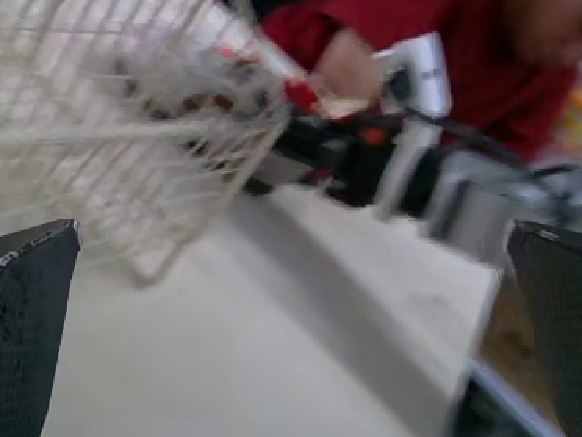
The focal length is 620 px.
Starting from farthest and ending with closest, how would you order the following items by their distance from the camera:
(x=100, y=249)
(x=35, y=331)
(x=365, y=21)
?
(x=365, y=21) > (x=100, y=249) > (x=35, y=331)

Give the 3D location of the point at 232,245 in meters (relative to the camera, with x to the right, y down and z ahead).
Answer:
(-0.035, 0.015, 0.370)

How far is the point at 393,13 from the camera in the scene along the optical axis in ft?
2.825

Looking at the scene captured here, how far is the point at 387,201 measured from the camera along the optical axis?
1.257 ft

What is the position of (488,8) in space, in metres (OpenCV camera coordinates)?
(0.288, -0.307, 0.914)

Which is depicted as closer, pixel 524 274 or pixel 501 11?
pixel 524 274

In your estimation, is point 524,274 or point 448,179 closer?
point 524,274

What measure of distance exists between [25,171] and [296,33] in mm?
701

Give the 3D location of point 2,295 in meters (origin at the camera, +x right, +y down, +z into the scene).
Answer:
(-0.033, 0.009, 0.069)

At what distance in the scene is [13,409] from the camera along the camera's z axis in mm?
72

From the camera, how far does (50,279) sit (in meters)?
0.086

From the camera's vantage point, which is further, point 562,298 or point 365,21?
point 365,21

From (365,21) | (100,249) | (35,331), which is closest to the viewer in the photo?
(35,331)

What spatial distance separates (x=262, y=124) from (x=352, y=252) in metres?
0.224

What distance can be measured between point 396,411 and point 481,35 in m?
0.724

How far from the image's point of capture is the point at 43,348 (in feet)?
0.271

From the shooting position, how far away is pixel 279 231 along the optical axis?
16.50 inches

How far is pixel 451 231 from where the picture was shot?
382mm

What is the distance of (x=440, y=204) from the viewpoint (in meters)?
0.378

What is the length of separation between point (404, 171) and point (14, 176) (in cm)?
21.9

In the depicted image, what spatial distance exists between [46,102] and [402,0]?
2.116ft

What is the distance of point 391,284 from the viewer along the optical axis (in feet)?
1.542

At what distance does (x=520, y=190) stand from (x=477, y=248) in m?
0.042
